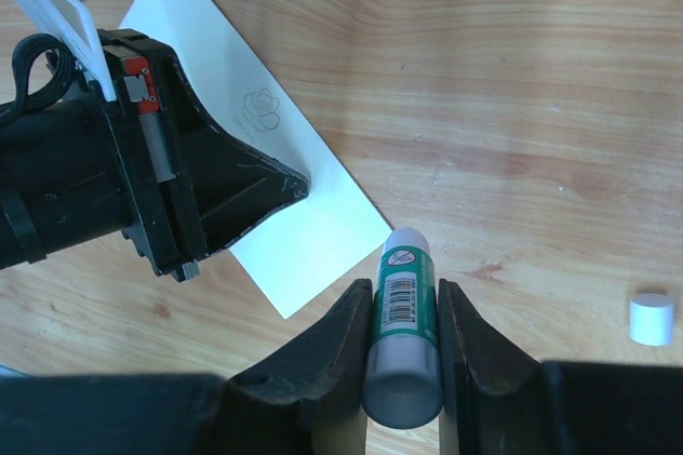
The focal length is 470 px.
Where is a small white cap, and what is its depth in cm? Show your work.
Pixel: (651, 305)
Edges: (652, 293), (652, 345)
Apparent size = 345 - 293 = 52 px
Actual size ≈ 2.6 cm
Distance = focal length · actual size / apparent size = 470 · 2.6 / 52 = 23.5 cm
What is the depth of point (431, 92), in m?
0.252
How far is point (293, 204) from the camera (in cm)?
28.3
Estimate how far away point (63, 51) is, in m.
0.174
